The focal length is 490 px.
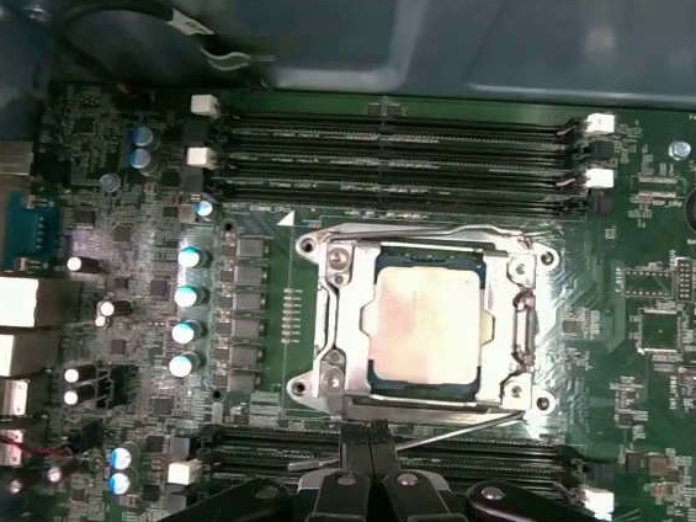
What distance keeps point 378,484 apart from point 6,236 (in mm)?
163

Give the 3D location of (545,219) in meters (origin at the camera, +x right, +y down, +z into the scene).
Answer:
(0.078, -0.016, 0.194)

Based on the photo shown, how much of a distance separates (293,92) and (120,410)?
0.473 feet

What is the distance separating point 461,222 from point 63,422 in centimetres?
17.5

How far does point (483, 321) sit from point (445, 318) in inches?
0.59

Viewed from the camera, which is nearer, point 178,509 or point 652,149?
point 178,509

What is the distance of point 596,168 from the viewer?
0.179 m

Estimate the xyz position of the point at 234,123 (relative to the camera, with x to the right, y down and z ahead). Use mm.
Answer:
(-45, -54, 190)

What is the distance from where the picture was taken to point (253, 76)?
7.59 inches

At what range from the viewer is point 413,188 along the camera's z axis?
194mm

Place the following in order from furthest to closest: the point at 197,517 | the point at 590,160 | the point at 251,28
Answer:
1. the point at 590,160
2. the point at 251,28
3. the point at 197,517

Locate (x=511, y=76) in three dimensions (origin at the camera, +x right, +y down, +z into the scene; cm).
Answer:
(6.1, -6.9, 18.2)

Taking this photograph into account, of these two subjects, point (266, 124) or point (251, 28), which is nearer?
point (251, 28)

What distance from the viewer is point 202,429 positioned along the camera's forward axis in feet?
0.597

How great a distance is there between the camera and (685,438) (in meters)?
0.190

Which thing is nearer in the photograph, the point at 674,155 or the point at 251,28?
the point at 251,28

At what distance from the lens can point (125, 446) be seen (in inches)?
7.18

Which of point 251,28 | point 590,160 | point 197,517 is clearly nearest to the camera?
point 197,517

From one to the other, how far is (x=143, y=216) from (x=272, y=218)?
52 mm

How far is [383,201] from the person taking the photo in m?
0.193

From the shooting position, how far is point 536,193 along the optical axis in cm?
19.3

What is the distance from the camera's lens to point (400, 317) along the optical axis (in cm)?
18.4

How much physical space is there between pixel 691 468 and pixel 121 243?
0.239m
